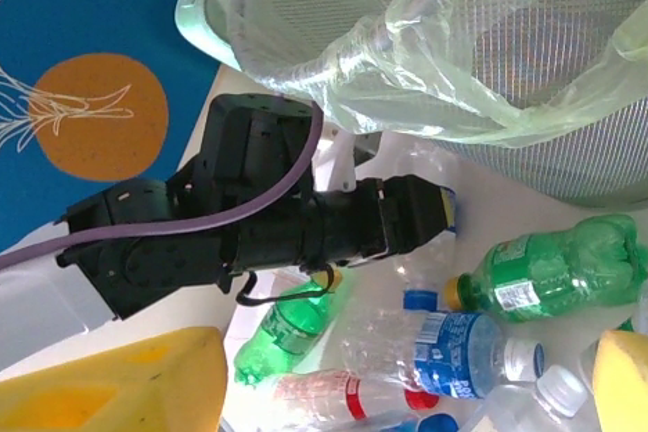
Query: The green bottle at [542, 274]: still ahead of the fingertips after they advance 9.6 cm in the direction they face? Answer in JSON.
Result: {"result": true}
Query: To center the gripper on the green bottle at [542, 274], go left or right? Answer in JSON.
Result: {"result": "right"}
